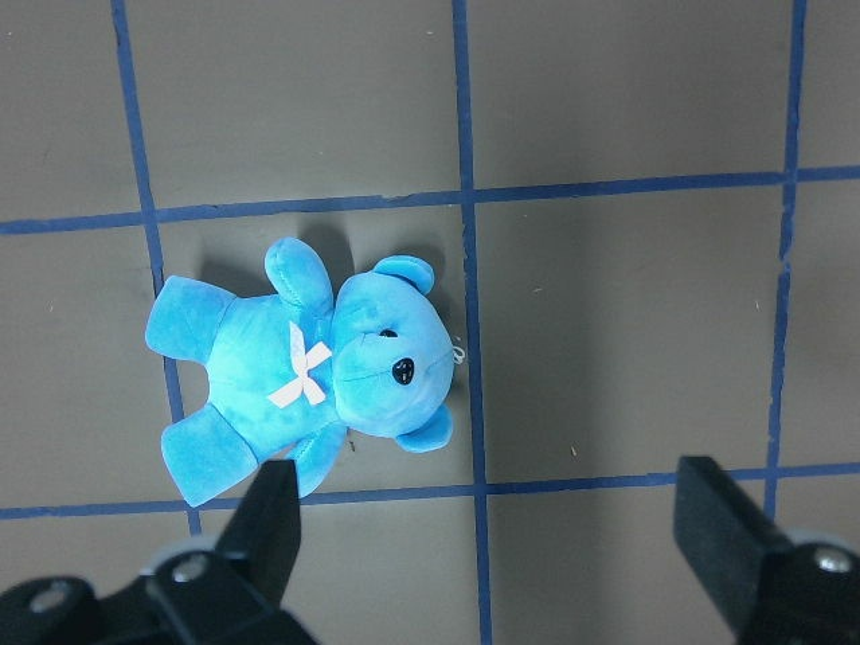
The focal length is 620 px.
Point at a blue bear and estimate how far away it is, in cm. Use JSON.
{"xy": [317, 370], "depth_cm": 41.3}
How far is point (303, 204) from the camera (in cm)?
45.9
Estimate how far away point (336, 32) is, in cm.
44.2
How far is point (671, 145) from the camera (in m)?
0.456
